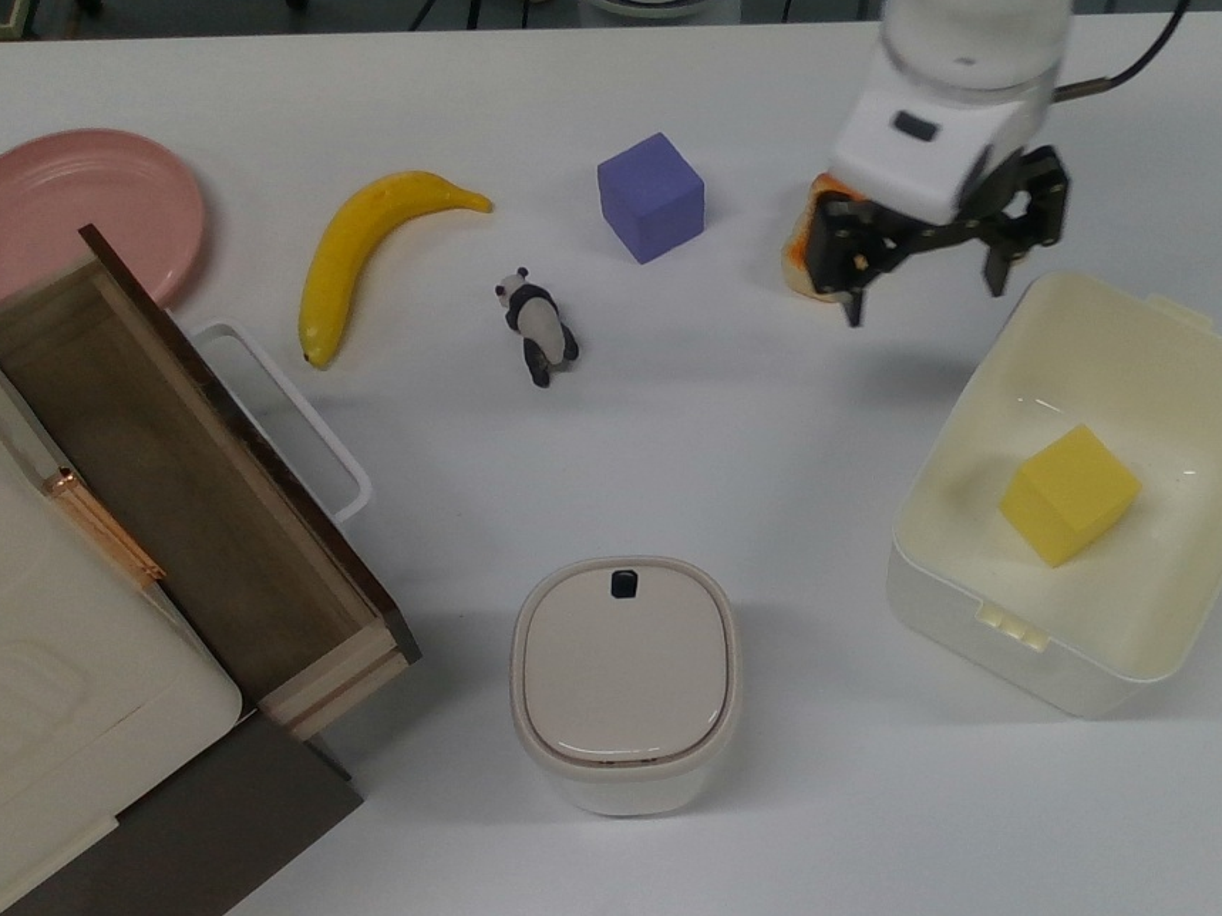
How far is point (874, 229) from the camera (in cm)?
73.1
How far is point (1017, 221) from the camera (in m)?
0.75
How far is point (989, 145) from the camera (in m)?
0.59
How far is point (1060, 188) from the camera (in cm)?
70.2
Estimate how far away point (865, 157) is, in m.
0.58
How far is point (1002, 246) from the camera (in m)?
0.74
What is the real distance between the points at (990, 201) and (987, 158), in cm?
6.2
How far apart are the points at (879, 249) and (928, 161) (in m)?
0.15
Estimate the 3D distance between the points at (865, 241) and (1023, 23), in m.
0.20
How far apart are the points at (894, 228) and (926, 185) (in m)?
0.12
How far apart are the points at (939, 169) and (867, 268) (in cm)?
15.0
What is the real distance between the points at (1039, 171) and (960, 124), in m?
0.14
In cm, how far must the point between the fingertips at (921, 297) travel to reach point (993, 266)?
4.8
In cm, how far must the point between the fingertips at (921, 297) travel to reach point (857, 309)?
5.0
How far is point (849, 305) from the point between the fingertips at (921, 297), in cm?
5.2
